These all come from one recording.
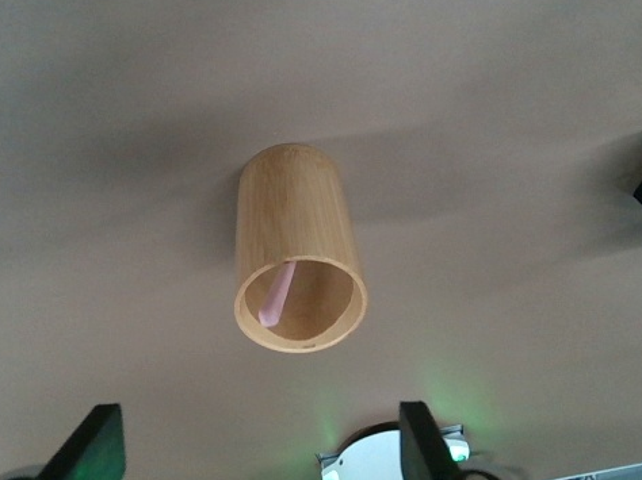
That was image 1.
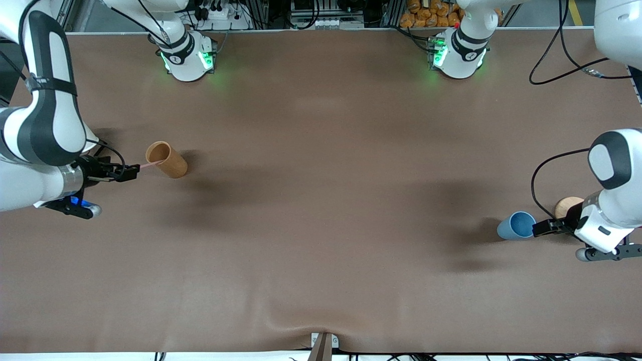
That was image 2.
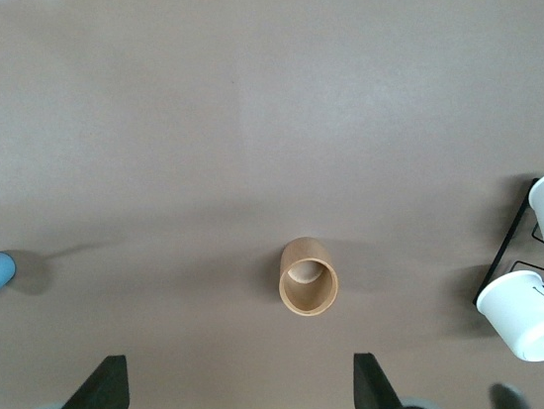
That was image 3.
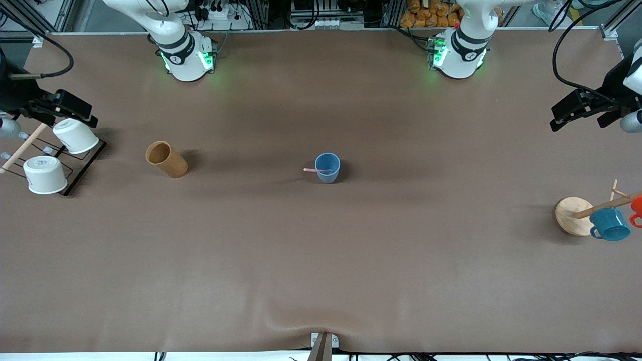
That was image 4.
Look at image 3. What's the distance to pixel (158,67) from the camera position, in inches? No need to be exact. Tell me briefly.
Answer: 24 inches from the camera.
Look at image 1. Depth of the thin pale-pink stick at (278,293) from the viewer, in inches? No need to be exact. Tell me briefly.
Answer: Estimated at 14 inches.
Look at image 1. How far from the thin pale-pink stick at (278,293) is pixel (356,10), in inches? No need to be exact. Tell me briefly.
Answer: Somewhere around 7 inches.
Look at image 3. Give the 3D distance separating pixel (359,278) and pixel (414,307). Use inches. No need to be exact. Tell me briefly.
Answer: My estimate is 4 inches.
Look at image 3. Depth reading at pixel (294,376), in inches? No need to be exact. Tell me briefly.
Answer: Estimated at 26 inches.
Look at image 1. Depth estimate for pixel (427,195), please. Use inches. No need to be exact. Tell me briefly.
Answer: Approximately 17 inches.
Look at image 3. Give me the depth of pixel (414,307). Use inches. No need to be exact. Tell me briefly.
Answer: Roughly 25 inches from the viewpoint.
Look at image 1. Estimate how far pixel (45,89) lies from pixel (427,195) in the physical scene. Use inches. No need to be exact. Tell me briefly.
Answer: About 12 inches, straight-line.
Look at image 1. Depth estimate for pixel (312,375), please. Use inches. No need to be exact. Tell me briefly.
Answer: Its depth is about 22 inches.
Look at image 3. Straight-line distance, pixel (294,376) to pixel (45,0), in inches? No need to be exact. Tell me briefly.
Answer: 29 inches or so.
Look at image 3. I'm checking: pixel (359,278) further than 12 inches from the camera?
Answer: Yes.
